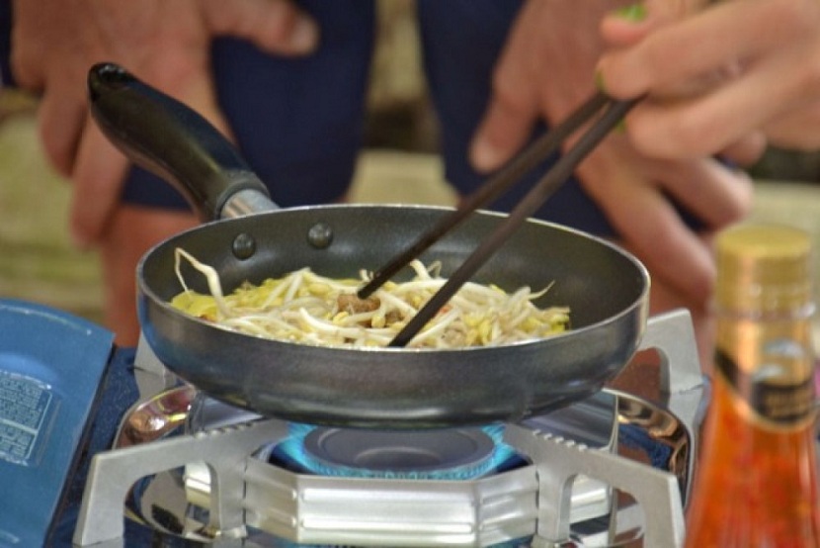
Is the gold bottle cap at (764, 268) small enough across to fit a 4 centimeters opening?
Yes
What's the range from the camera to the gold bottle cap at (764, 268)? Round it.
59 centimeters
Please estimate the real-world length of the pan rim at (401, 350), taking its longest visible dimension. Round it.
21 centimeters
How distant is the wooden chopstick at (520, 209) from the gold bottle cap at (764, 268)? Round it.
17 centimeters
